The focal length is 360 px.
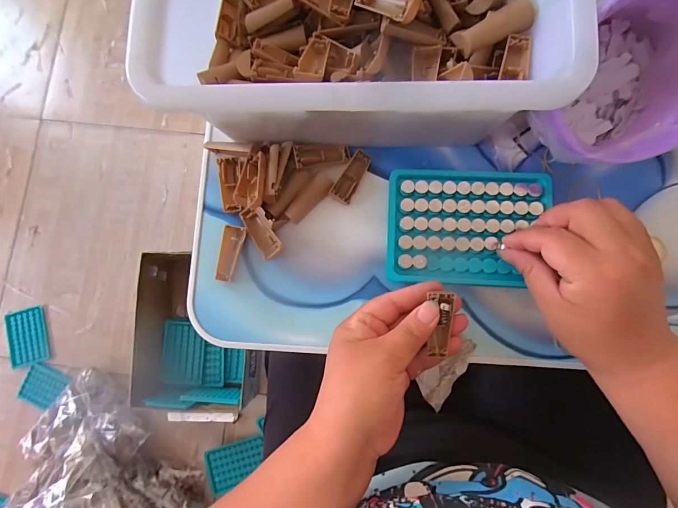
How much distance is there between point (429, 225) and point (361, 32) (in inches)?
6.62

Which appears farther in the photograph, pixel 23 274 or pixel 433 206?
pixel 23 274

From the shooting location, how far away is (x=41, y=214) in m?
0.954

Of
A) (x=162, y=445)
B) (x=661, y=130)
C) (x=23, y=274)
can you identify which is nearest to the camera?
(x=661, y=130)

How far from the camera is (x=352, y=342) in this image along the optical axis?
0.830 feet

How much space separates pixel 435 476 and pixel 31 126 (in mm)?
1300

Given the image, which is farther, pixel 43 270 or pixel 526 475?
pixel 43 270

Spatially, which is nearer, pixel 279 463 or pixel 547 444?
pixel 279 463

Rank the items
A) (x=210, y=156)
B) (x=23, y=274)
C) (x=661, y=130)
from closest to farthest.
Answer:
1. (x=661, y=130)
2. (x=210, y=156)
3. (x=23, y=274)

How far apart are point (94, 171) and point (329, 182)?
2.963 feet

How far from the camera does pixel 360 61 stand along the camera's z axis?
0.915 ft

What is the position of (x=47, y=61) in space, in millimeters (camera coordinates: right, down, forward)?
(-841, -557, 1038)

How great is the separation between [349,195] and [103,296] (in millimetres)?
831

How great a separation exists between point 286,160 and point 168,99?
0.100m

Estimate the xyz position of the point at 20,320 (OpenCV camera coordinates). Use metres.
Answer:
(-0.777, 0.162, 0.874)

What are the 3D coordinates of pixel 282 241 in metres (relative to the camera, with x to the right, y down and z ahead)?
(-0.050, -0.012, 0.321)

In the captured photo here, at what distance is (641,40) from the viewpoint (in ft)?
0.927

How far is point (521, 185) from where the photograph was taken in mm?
300

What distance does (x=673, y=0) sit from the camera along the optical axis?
0.745 ft

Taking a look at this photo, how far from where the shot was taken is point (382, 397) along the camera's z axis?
0.227 metres

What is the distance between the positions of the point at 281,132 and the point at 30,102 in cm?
114.5

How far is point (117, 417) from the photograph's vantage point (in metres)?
0.772

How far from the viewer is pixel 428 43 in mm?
271
